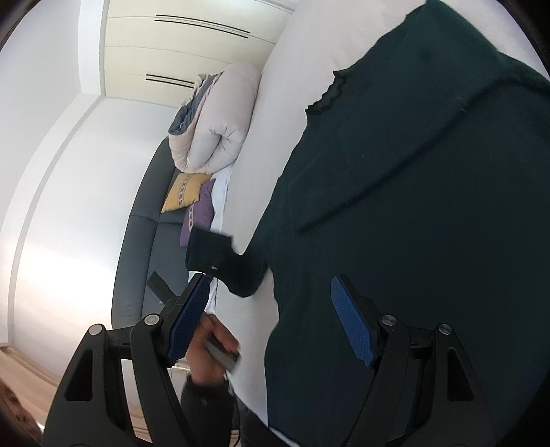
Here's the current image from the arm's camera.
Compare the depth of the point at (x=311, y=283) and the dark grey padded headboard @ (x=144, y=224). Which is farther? the dark grey padded headboard @ (x=144, y=224)
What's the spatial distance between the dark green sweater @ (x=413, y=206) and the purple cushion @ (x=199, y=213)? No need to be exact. 65 inches
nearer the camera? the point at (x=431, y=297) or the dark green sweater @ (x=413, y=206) the point at (x=431, y=297)
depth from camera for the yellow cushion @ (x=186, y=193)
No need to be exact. 73 inches
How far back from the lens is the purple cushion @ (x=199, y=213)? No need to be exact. 66 inches
